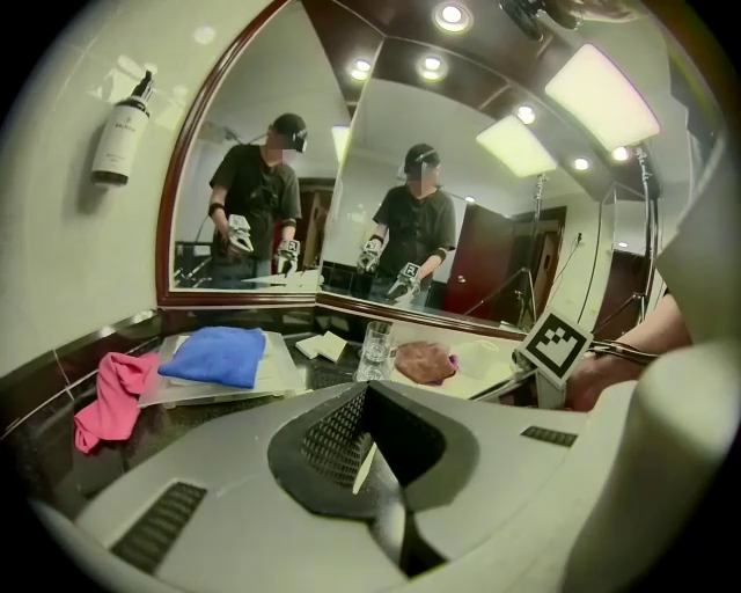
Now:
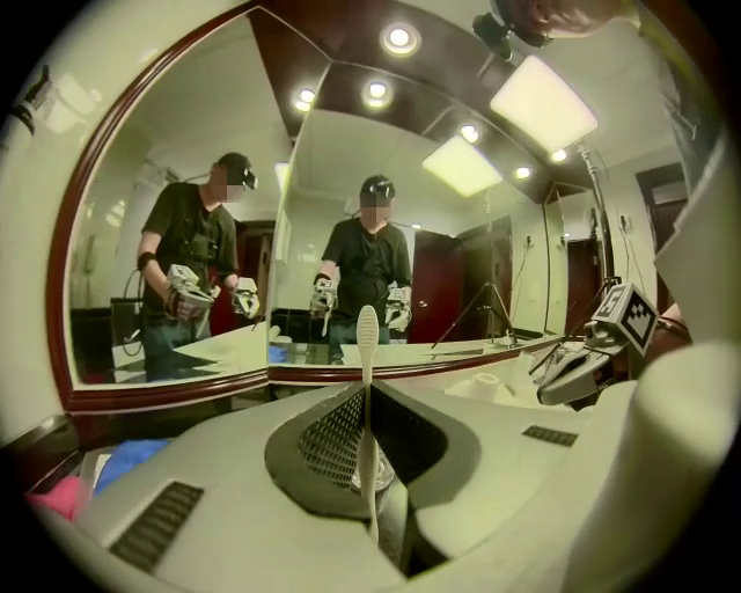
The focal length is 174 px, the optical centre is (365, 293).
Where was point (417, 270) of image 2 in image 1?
[463, 243]
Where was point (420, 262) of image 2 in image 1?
[468, 235]
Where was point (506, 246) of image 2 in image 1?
[557, 238]
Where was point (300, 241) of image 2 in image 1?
[351, 201]
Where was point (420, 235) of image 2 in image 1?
[472, 209]
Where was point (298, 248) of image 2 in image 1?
[348, 207]
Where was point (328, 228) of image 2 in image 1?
[382, 191]
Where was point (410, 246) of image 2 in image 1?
[458, 217]
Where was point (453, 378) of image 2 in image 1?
[459, 337]
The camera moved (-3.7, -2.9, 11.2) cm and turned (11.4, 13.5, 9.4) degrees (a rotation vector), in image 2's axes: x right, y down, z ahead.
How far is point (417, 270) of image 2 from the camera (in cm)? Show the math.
In image 1: (463, 243)
Lens distortion: too large to triangulate
Estimated depth: about 195.5 cm
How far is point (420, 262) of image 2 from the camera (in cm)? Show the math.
In image 1: (468, 235)
Lens distortion: too large to triangulate
Estimated depth: about 196.9 cm
